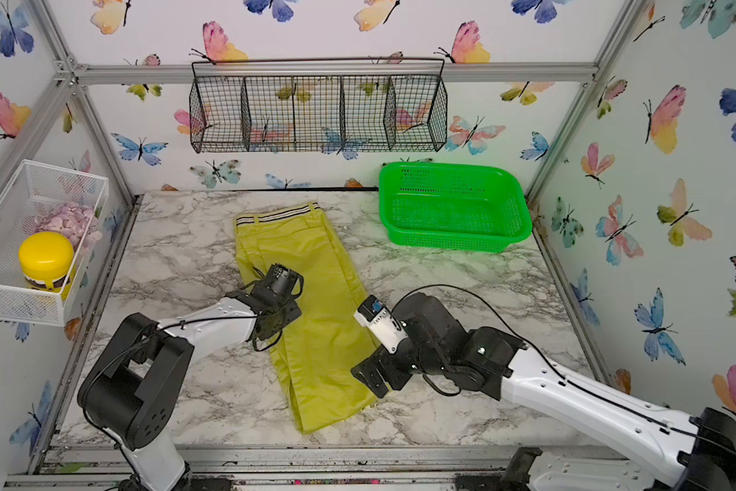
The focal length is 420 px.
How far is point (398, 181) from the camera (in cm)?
121.0
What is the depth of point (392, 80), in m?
0.94
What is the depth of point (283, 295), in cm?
76.9
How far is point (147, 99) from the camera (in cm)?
102.2
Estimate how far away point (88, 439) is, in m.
0.82
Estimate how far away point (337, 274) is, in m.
1.04
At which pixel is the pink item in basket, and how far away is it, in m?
(76, 221), 0.701 m
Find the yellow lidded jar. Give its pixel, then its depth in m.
(45, 258), 0.643 m
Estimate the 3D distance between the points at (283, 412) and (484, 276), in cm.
59.3
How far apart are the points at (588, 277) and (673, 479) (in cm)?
70.5
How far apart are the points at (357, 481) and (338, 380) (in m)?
0.18
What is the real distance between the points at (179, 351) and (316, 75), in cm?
69.3
